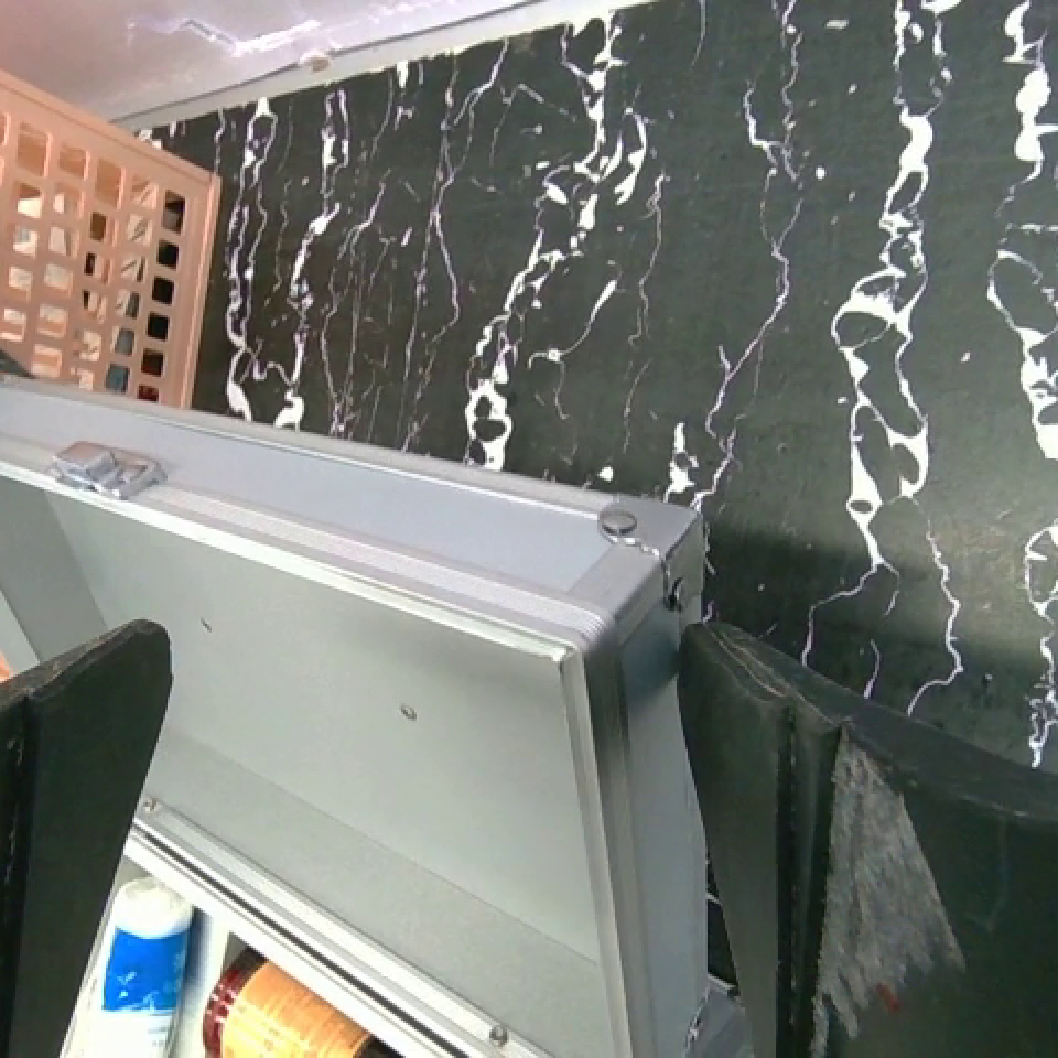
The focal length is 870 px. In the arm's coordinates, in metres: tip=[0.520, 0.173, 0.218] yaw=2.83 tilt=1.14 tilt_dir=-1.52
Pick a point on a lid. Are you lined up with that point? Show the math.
Lid: at (391, 754)
Spot straight below the gripper: (421, 634)
Offset right in the picture ≈ -0.073 m
Offset up in the picture ≈ -0.032 m
Picture right, in the arm's axes = (cos(yaw), sin(yaw)) = (cos(2.83), sin(2.83)) = (-0.952, 0.307)
Picture up, in the arm's axes = (-sin(yaw), cos(yaw)) = (-0.307, -0.952)
Move = offset right · picture right + offset up · picture up = -0.073 · (-0.952, 0.307) + (-0.032) · (-0.307, -0.952) = (0.079, 0.008) m
New position = tip + move = (0.520, 0.173) + (0.079, 0.008) = (0.599, 0.181) m
Length of the move = √(0.079² + 0.008²) = 0.079 m
Lined up (within 0.02 m)? 0.079 ≥ 0.02, so no
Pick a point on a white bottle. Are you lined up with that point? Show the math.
White bottle: at (142, 975)
Spot straight below the gripper: (421, 634)
Offset right in the picture ≈ -0.216 m
Offset up in the picture ≈ -0.127 m
Picture right, in the arm's axes = (cos(yaw), sin(yaw)) = (cos(2.83), sin(2.83)) = (-0.952, 0.307)
Picture up, in the arm's axes = (-sin(yaw), cos(yaw)) = (-0.307, -0.952)
Move = offset right · picture right + offset up · picture up = -0.216 · (-0.952, 0.307) + (-0.127) · (-0.307, -0.952) = (0.245, 0.055) m
New position = tip + move = (0.520, 0.173) + (0.245, 0.055) = (0.765, 0.228) m
Length of the move = √(0.245² + 0.055²) = 0.251 m
Lined up (within 0.02 m)? 0.251 ≥ 0.02, so no
